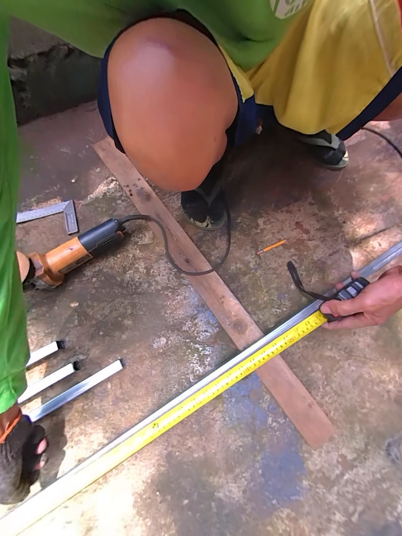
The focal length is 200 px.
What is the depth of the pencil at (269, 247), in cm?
49.5
